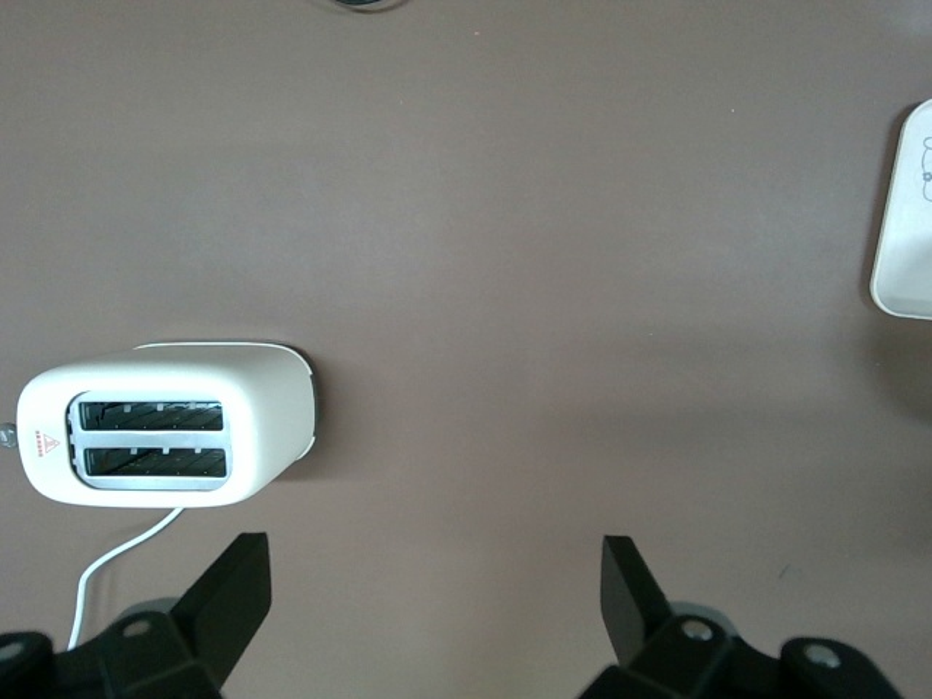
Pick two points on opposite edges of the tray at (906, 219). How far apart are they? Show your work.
True size ~ 19.3 cm
Edges: (900, 128), (900, 316)
Size in pixels = 316 - 128 = 188 px
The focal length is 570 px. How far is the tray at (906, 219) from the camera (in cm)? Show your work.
Depth = focal length * true size / size in pixels = 570 * 19.3 / 188 = 58.5 cm
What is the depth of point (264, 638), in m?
0.678
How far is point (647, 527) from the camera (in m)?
0.640
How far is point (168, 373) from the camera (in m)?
0.483
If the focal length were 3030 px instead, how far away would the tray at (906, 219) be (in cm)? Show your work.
Depth = focal length * true size / size in pixels = 3030 * 19.3 / 188 = 311.1 cm
